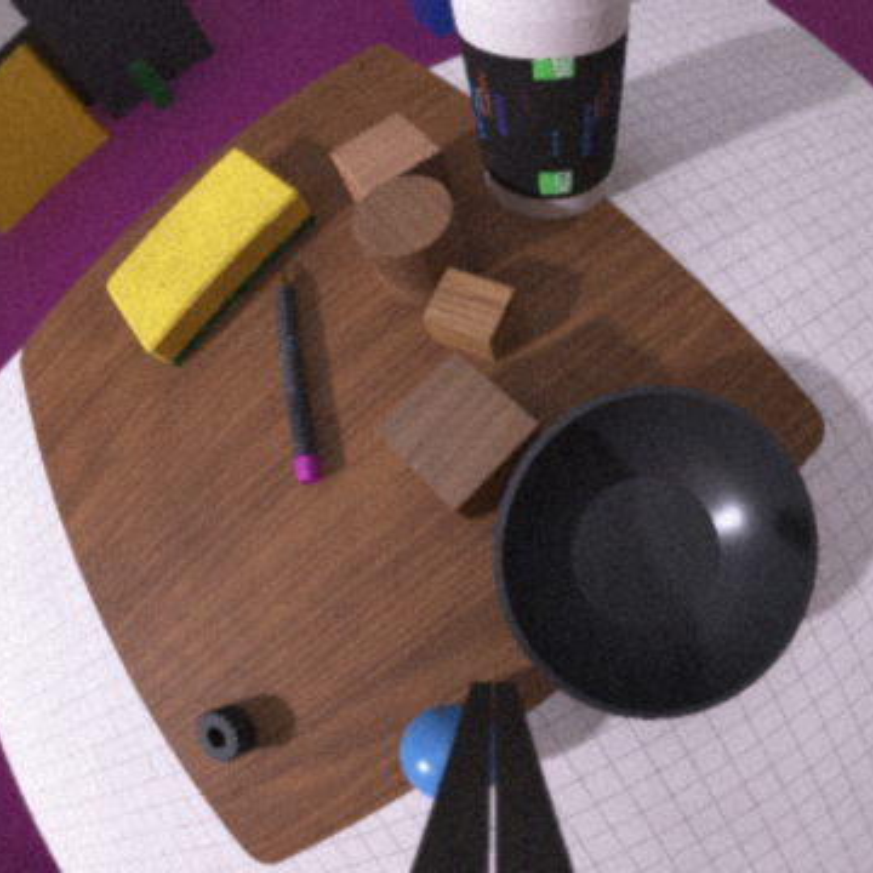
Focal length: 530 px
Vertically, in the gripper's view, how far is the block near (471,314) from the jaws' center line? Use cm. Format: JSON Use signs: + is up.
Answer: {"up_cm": 9.4}
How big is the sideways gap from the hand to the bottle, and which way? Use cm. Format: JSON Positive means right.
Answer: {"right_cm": 1.9}
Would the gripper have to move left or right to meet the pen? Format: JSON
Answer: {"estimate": "left"}
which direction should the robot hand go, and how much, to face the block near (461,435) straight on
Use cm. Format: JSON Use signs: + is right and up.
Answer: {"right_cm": -1.1, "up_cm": 5.0}
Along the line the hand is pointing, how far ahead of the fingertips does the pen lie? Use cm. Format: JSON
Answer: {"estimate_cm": 12.2}
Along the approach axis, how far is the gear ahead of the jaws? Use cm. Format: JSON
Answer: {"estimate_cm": 5.9}
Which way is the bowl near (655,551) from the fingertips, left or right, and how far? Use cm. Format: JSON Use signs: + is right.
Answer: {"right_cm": 6.4}
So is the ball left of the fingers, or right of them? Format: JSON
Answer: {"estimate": "left"}
